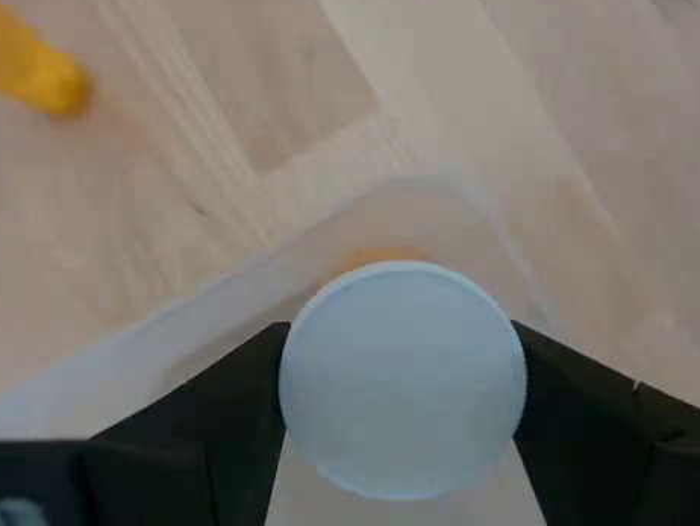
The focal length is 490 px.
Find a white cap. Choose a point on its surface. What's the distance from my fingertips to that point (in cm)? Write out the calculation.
Where the fingertips would meet: at (391, 339), depth: about 10.9 cm
White cap: at (403, 364), depth: about 8.3 cm
Forward = object depth - fingertip depth = 8.3 - 10.9 = -2.6 cm
Right of the fingertips: about 0.0 cm
Down from the fingertips: about 0.0 cm
Straight-line distance = sqrt(forward^2 + right^2 + down^2) = sqrt((-2.6)^2 + 0.0^2 + 0.0^2) = 2.6 cm
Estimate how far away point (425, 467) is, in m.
0.086
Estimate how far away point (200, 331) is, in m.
0.165
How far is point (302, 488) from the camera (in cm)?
15.9
